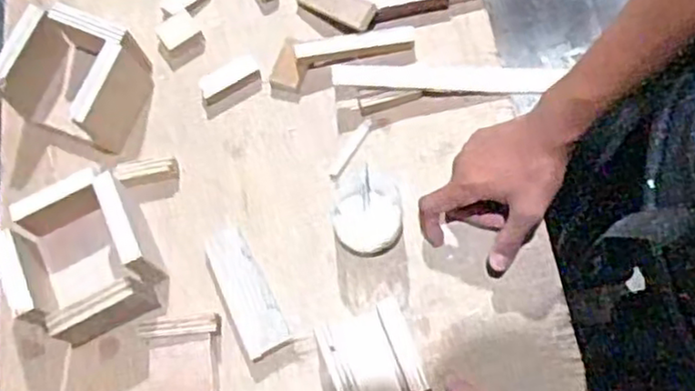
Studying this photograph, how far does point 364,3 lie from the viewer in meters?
0.68

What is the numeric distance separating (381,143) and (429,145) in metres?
0.05

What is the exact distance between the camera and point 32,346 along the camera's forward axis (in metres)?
0.62

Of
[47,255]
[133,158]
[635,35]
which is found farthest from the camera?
[133,158]

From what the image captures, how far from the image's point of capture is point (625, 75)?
19.54 inches

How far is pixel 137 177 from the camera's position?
0.66m

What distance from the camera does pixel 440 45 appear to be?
2.292 ft

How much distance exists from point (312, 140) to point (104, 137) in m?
0.21

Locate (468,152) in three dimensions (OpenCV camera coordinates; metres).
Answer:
(0.106, -0.038, 0.598)

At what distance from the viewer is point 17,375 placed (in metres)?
0.60

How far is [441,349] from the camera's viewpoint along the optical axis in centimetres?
60.0

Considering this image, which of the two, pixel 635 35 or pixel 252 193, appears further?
pixel 252 193

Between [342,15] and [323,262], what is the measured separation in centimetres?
25.5

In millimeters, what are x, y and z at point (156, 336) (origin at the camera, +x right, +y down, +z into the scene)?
(-167, 124, 596)

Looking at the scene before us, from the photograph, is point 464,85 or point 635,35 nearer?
point 635,35

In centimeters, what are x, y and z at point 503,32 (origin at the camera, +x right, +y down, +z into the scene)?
(34.6, -36.2, 151.2)

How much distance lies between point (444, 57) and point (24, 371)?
49.4 centimetres

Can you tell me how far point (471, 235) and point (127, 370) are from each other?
1.097 feet

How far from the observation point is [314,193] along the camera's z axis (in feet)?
2.16

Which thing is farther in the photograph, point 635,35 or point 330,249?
point 330,249

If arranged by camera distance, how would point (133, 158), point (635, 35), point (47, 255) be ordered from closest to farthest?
1. point (635, 35)
2. point (47, 255)
3. point (133, 158)

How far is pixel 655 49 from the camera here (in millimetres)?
474

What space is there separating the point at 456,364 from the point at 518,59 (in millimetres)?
1040
